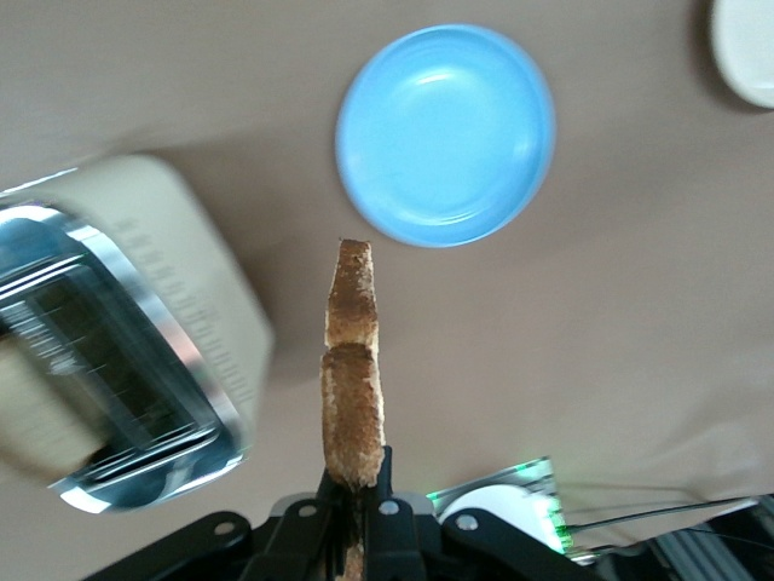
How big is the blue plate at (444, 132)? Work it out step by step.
Real span ≈ 19.9 cm
Edges: (445, 26), (445, 246)
Span in pixels = 246 − 26 = 220 px
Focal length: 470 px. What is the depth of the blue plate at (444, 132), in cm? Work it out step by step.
Depth = focal length × real span ÷ span in pixels = 470 × 19.9 ÷ 220 = 42.5 cm
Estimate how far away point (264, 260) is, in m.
0.49
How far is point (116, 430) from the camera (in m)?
0.34
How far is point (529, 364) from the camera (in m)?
0.58
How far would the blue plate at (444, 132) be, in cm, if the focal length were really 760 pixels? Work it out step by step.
Depth = focal length × real span ÷ span in pixels = 760 × 19.9 ÷ 220 = 68.7 cm
